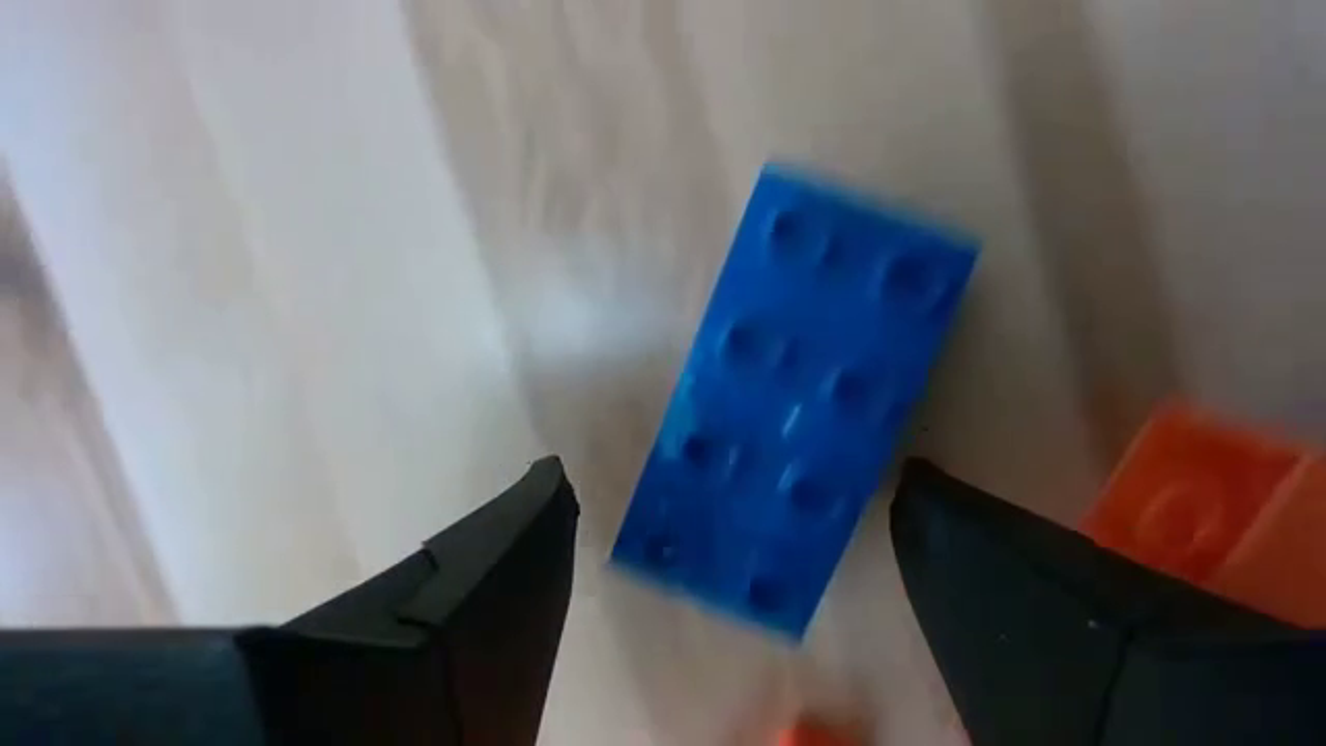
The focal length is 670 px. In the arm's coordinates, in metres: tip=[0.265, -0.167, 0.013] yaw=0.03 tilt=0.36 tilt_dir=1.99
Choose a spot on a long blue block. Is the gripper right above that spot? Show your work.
Long blue block: at (798, 400)
Spot straight below the gripper: (731, 495)
Offset right in the image ≈ 0.010 m
Offset up in the image ≈ 0.017 m
Image right, in the arm's axes = (cos(yaw), sin(yaw)) = (cos(0.03), sin(0.03)) = (1.000, 0.030)
Image up, in the arm's axes = (-sin(yaw), cos(yaw)) = (-0.030, 1.000)
Move = offset right × image right + offset up × image up = 0.010 × (1.000, 0.030) + 0.017 × (-0.030, 1.000) = (0.009, 0.017) m
New position = tip + move = (0.265, -0.167) + (0.009, 0.017) = (0.274, -0.150) m
Length of the move = √(0.009² + 0.017²) = 0.019 m
Lined up (within 0.02 m)? 0.019 < 0.02, so yes
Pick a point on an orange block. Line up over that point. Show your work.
Orange block: at (1213, 508)
Spot straight below the gripper: (731, 495)
Offset right in the image ≈ 0.063 m
Offset up in the image ≈ 0.002 m
Image right, in the arm's axes = (cos(yaw), sin(yaw)) = (cos(0.03), sin(0.03)) = (1.000, 0.030)
Image up, in the arm's axes = (-sin(yaw), cos(yaw)) = (-0.030, 1.000)
Move = offset right × image right + offset up × image up = 0.063 × (1.000, 0.030) + 0.002 × (-0.030, 1.000) = (0.063, 0.004) m
New position = tip + move = (0.265, -0.167) + (0.063, 0.004) = (0.328, -0.163) m
Length of the move = √(0.063² + 0.004²) = 0.063 m
Already lined up (within 0.02 m)? 0.063 ≥ 0.02, so no
